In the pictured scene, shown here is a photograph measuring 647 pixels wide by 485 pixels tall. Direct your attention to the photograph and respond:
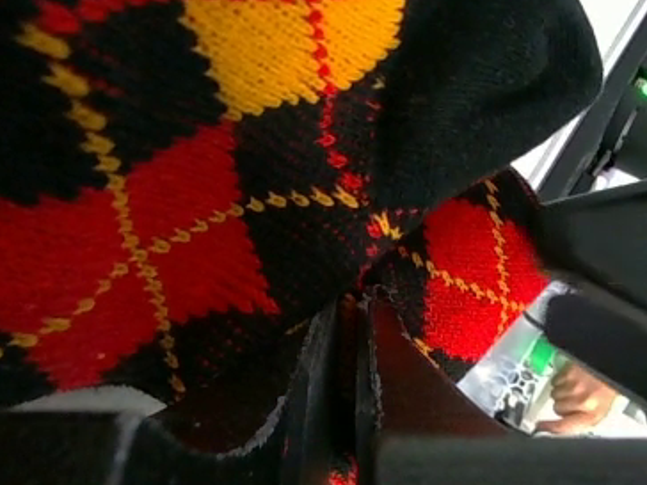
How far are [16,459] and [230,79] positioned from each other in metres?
0.06

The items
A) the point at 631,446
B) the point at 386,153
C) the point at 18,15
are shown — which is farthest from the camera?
the point at 386,153

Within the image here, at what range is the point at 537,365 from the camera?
0.84 m

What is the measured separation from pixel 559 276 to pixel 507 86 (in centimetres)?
4.9

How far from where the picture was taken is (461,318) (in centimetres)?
15.4

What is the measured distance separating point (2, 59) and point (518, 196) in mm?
110

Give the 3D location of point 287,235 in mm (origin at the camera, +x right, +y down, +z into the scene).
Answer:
(-5, -1, 105)

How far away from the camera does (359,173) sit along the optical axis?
10.9 cm

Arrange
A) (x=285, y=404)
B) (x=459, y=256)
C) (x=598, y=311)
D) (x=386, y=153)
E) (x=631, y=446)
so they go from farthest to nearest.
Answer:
(x=598, y=311) > (x=459, y=256) > (x=386, y=153) > (x=285, y=404) > (x=631, y=446)

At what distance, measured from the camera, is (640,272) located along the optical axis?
13.4 centimetres

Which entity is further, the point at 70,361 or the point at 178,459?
the point at 70,361

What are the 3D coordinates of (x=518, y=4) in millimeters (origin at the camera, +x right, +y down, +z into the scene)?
(32, -39, 111)

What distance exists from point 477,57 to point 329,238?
0.04 meters

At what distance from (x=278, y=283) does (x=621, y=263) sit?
2.83 inches

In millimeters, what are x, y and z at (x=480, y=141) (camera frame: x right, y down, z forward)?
(27, -18, 119)

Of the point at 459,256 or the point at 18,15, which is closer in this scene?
the point at 18,15

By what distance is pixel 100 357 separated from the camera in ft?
0.32

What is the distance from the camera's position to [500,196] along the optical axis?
0.479 ft

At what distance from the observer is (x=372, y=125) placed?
10.9cm

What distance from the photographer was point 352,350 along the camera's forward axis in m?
0.10

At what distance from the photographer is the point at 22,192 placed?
72mm

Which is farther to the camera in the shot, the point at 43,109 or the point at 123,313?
the point at 123,313

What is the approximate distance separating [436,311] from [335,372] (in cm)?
6.1
